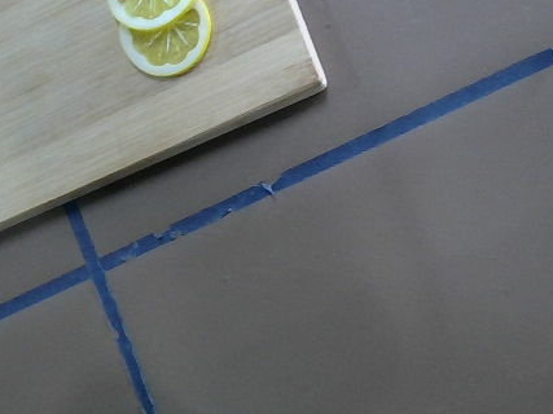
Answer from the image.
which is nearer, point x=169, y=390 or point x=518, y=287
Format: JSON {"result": "point x=518, y=287"}
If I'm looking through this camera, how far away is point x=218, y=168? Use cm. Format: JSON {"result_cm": 38.3}
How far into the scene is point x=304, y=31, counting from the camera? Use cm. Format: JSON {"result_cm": 35.7}
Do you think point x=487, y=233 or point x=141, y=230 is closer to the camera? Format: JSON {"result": "point x=487, y=233"}
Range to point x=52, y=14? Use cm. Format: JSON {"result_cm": 39.4}
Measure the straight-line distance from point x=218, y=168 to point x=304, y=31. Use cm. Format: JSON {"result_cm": 10.1}
